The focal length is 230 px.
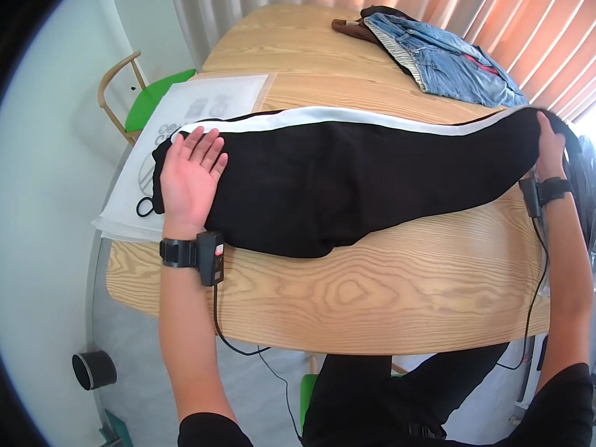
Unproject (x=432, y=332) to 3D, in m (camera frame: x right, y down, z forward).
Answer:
(0.212, 0.177, 0.301)

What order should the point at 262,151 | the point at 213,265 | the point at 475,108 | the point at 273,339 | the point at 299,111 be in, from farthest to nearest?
1. the point at 475,108
2. the point at 299,111
3. the point at 262,151
4. the point at 273,339
5. the point at 213,265

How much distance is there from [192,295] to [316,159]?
0.881 feet

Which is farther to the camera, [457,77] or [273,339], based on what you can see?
[457,77]

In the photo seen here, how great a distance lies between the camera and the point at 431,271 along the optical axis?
330 millimetres

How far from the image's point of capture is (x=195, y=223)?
11.42 inches

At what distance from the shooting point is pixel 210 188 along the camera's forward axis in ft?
1.075

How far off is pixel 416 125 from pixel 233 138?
1.169 ft

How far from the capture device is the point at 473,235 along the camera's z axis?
343 mm

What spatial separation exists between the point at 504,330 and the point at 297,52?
84.4 cm

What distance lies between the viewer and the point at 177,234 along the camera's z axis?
0.272m

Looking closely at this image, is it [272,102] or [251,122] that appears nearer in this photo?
[251,122]

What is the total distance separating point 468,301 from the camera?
308 millimetres

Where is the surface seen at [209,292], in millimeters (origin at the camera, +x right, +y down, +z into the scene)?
(-134, 99, 316)

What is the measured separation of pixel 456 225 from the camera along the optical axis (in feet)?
1.149

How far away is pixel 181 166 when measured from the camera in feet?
0.934

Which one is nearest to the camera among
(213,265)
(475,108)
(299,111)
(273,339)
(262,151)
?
(213,265)

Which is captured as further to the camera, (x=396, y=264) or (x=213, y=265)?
(x=396, y=264)

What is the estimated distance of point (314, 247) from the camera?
317 mm

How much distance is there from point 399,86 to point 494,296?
1.745 feet

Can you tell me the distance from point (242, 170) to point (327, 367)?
473 mm

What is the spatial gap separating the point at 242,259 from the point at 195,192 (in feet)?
0.403

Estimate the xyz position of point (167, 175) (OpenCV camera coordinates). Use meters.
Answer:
(-0.171, -0.061, 0.263)
